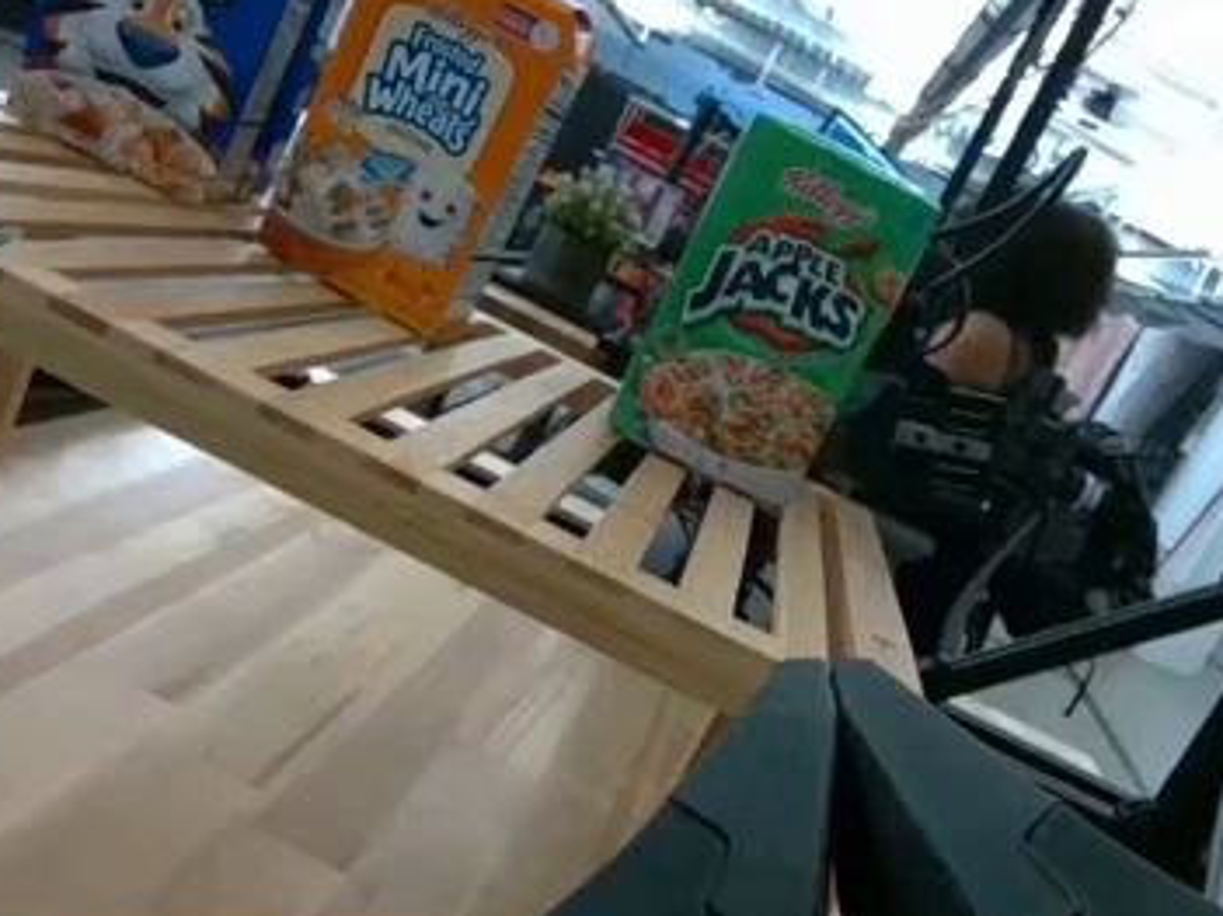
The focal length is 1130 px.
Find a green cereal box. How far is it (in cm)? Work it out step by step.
Position in the image: (810, 235)
Edges: (693, 469), (849, 157)
Apparent size = sqrt((849 - 693)^2 + (469 - 157)^2) = 349 px
True size ≈ 12.1 cm
Depth = focal length * true size / apparent size = 1130 * 12.1 / 349 = 39.2 cm
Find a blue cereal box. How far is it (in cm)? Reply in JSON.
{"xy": [165, 78], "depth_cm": 40.3}
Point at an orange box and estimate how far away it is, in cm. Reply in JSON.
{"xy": [461, 57], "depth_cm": 38.5}
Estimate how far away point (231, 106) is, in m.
0.41
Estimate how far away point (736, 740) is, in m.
0.08
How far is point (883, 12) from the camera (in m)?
4.75
